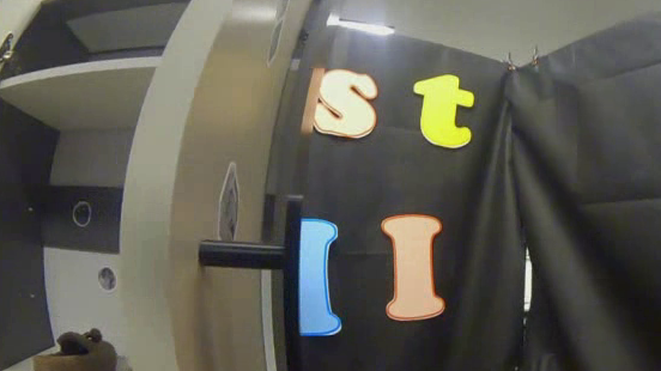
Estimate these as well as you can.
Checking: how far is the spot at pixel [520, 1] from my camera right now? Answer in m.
Roughly 1.215 m.
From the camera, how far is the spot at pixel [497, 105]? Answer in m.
Looks like 1.124 m.
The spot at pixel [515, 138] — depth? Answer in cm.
It's about 107.2 cm away.
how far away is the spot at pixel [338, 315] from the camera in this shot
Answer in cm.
Approximately 89.6 cm.
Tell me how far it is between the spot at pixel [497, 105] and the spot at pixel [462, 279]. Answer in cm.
About 63.5 cm apart.
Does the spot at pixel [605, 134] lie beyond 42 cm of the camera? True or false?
True
